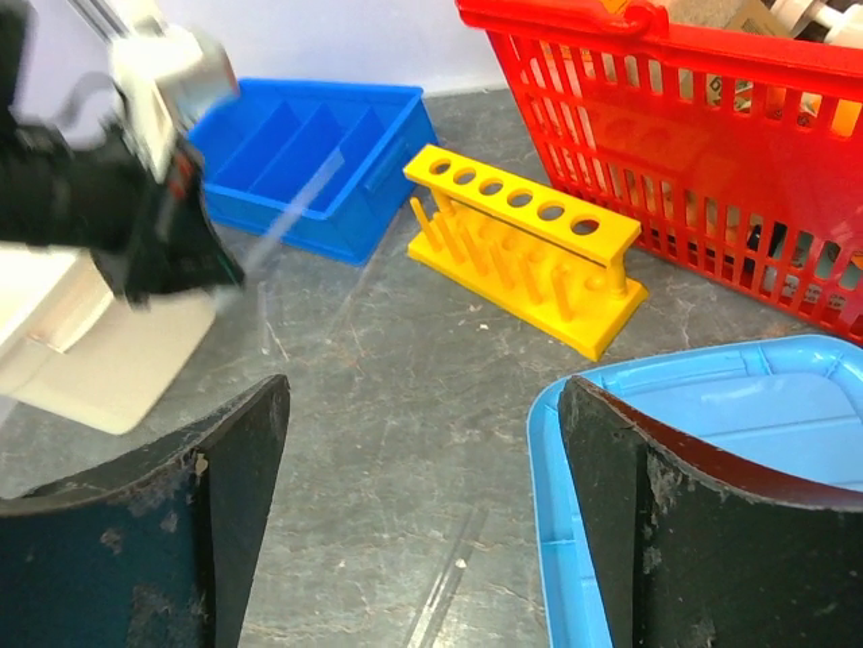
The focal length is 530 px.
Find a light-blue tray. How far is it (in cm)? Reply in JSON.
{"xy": [777, 404], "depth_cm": 36.0}
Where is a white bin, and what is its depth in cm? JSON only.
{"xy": [85, 358], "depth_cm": 50.1}
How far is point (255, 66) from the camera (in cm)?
80.2
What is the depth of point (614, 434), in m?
0.107
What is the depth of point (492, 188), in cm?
45.6
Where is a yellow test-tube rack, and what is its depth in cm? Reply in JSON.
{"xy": [522, 243], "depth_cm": 50.8}
